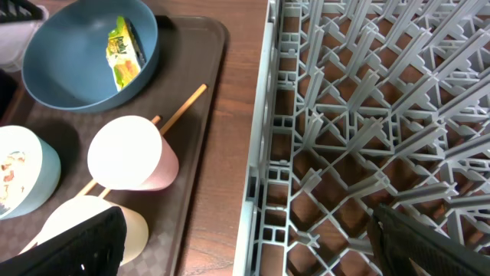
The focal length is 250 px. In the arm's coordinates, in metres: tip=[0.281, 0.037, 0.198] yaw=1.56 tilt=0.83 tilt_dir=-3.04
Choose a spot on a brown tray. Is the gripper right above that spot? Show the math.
Brown tray: at (193, 35)
Going straight down, the gripper lands at: (262, 235)
Offset right in the picture ≈ -0.106 m
Offset up in the picture ≈ 0.298 m
Picture right, in the arm's axes = (cos(yaw), sin(yaw)) = (cos(1.56), sin(1.56)) = (0.011, 1.000)
Picture up, in the arm's axes = (-sin(yaw), cos(yaw)) = (-1.000, 0.011)
Move = offset right · picture right + offset up · picture up = -0.106 · (0.011, 1.000) + 0.298 · (-1.000, 0.011) = (-0.299, -0.103) m
Goal = tip + move = (0.281, 0.037) + (-0.299, -0.103) = (-0.018, -0.066) m
Length of the move = √((-0.299)² + (-0.103)²) = 0.316 m
Lined up (within 0.02 m)? 0.316 ≥ 0.02, so no
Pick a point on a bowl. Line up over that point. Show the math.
Bowl: at (66, 71)
Going straight down, the gripper lands at: (262, 235)
Offset right in the picture ≈ -0.303 m
Offset up in the picture ≈ 0.237 m
Picture right, in the arm's axes = (cos(yaw), sin(yaw)) = (cos(1.56), sin(1.56)) = (0.011, 1.000)
Picture up, in the arm's axes = (-sin(yaw), cos(yaw)) = (-1.000, 0.011)
Move = offset right · picture right + offset up · picture up = -0.303 · (0.011, 1.000) + 0.237 · (-1.000, 0.011) = (-0.240, -0.300) m
Goal = tip + move = (0.281, 0.037) + (-0.240, -0.300) = (0.041, -0.263) m
Length of the move = √((-0.240)² + (-0.300)²) = 0.384 m
Lined up already (within 0.02 m)? 0.384 ≥ 0.02, so no
